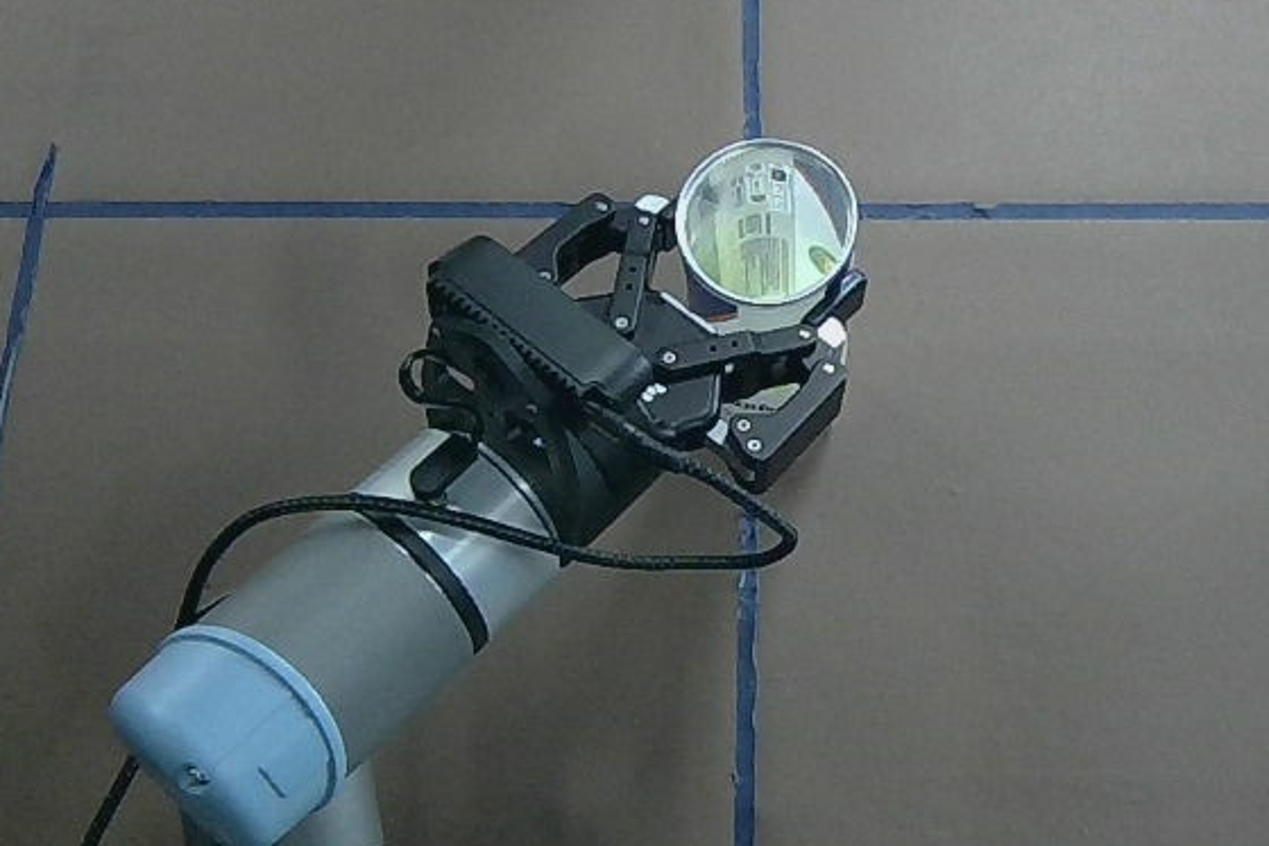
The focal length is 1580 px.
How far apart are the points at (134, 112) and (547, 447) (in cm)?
50.0
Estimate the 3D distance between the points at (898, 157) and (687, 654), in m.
0.308
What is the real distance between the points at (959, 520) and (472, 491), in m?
0.336
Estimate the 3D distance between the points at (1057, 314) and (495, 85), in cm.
35.2
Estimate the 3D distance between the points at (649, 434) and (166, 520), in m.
0.355
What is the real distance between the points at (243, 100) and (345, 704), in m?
0.506
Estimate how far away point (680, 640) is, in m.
0.812
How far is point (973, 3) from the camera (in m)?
0.944
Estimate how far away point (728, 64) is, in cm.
93.1
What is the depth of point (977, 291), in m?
0.884
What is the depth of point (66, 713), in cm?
79.3
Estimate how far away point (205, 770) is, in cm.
51.1
